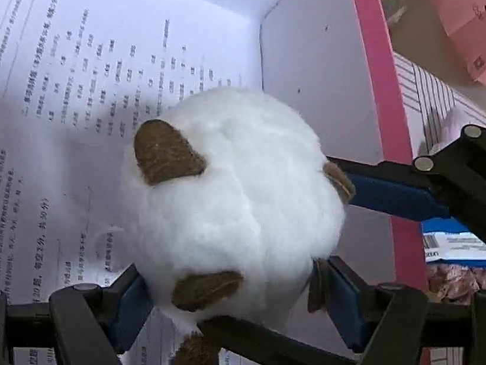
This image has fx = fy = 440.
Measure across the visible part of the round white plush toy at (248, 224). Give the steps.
True span: about 7.1 cm
Endpoints: (134, 262), (351, 191)
Apparent span = sqrt((351 - 134)^2 + (262 - 191)^2) = 228 px
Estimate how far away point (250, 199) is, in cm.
11.6
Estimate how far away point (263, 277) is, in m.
0.117
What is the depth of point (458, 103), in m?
0.440
